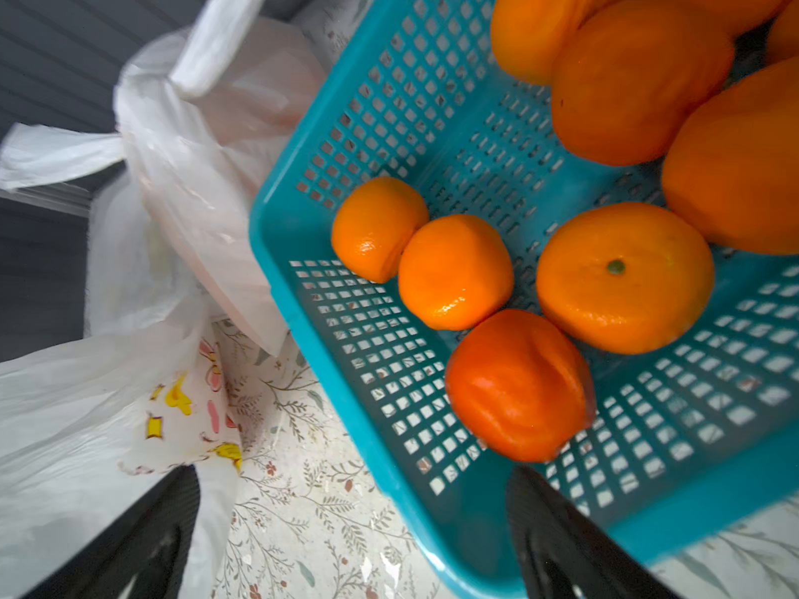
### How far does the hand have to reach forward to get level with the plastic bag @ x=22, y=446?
89 millimeters

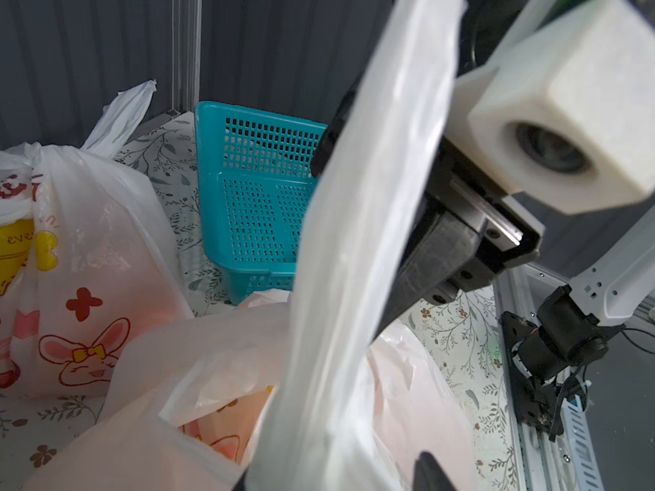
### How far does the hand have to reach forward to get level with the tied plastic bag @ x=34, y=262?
171 millimeters

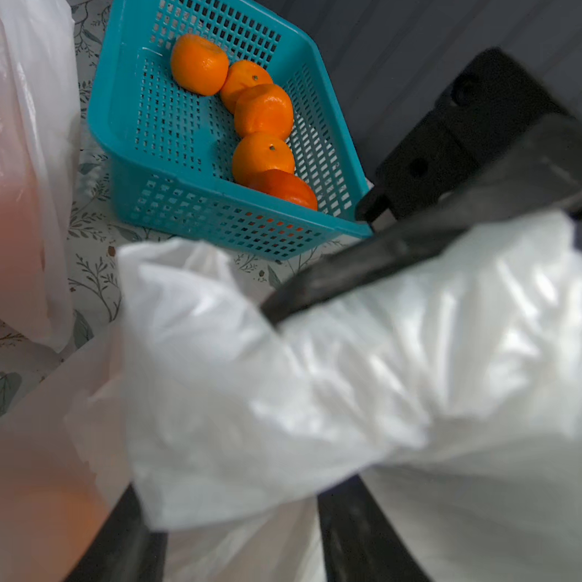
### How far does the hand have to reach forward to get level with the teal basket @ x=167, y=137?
374 millimeters

